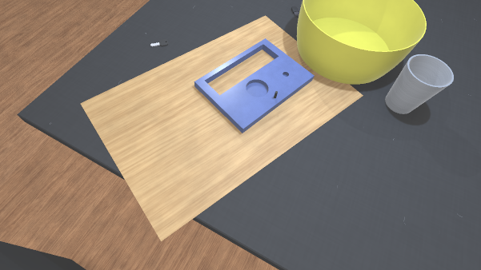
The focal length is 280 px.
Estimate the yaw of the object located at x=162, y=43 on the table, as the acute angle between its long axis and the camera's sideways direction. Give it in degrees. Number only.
20

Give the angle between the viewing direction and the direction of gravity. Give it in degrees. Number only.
30

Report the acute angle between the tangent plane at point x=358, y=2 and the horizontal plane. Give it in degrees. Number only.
82

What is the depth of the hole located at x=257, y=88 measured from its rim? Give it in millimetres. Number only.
10

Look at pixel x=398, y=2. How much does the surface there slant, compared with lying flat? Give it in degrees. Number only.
88

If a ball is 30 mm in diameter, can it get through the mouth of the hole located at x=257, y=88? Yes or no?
yes

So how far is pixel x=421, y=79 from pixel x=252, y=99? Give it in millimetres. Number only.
332

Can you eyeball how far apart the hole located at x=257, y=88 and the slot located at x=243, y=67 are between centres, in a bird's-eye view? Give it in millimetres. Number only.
60

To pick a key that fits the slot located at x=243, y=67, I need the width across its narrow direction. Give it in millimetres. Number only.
49

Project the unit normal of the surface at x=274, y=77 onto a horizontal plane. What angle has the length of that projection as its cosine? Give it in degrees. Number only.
90

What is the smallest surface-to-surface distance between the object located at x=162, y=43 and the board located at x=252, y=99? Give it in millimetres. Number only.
136

